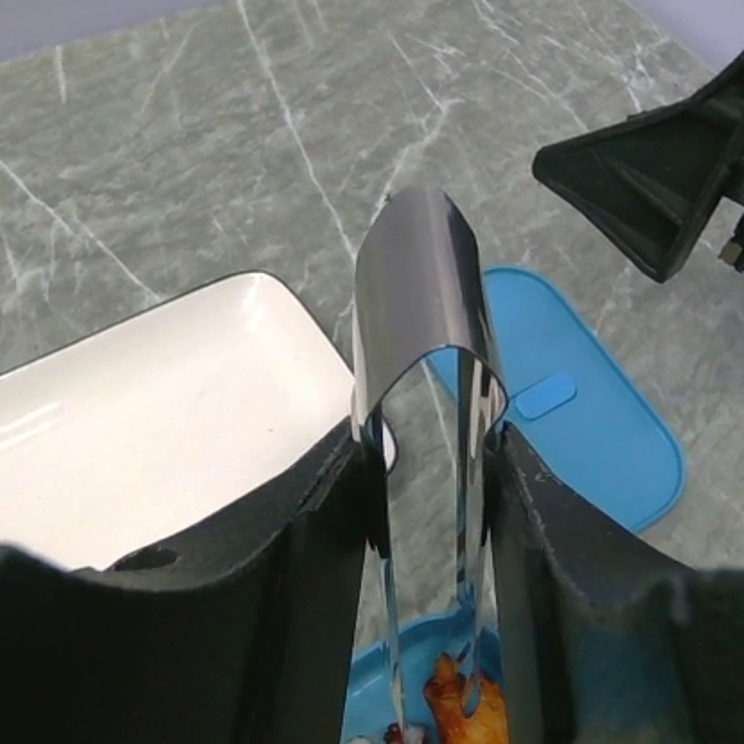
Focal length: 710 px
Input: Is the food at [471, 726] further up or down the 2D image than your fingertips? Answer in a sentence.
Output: In the 2D image, the food at [471, 726] appears further down.
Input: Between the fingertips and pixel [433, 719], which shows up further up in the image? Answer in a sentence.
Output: In the image, the fingertips appear further up.
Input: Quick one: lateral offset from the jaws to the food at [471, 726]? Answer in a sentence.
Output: I need to move sideways to line up with the food at [471, 726], and the move is 1.1 cm to the right.
